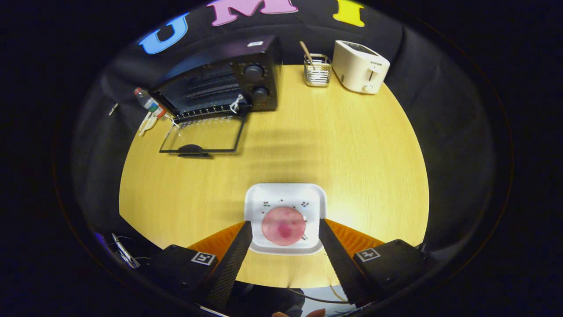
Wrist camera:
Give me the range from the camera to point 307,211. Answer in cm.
The depth is 24.8 cm.
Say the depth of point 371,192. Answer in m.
It's 0.254 m away.
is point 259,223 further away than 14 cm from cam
Yes.
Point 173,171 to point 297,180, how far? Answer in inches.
13.0 in
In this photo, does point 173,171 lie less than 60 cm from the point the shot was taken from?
Yes.
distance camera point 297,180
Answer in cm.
Looks like 27.5 cm.
